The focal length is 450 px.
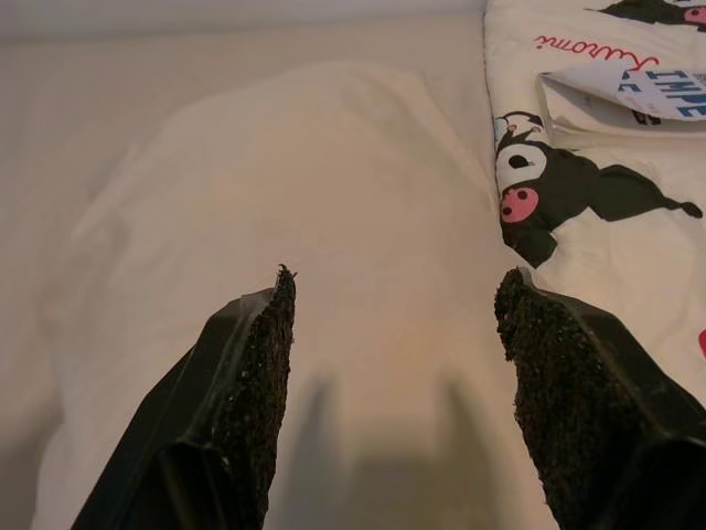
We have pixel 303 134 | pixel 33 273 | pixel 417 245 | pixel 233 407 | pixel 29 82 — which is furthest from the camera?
pixel 29 82

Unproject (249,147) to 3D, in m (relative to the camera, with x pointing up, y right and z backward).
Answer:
(0.080, -0.074, -0.324)

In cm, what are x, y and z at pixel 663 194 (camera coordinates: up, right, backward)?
(5.7, 28.6, -40.8)

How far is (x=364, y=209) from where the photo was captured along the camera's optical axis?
0.279m

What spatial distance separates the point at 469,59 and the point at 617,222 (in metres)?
0.421

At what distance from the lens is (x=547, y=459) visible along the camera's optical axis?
8.0 cm

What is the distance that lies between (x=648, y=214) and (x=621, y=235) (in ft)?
0.119

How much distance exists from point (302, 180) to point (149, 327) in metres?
0.130

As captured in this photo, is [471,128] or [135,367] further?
[471,128]

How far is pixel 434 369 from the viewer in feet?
0.667

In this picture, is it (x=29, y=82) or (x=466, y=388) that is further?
(x=29, y=82)

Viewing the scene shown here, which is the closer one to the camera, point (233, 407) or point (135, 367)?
point (233, 407)

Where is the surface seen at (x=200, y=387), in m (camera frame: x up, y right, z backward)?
(-0.019, -0.023, -0.066)

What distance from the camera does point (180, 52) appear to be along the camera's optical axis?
32.76 inches

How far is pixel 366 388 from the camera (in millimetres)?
198

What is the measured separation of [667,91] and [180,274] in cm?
55.5

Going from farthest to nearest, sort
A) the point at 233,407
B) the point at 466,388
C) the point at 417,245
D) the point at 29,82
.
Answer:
the point at 29,82 > the point at 417,245 > the point at 466,388 > the point at 233,407

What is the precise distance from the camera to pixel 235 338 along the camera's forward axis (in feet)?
0.244

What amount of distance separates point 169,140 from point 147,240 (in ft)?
0.362

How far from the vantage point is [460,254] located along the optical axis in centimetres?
25.9

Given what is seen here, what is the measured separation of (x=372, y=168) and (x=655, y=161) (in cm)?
31.5

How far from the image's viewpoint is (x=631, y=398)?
62 millimetres

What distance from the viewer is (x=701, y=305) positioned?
334 millimetres
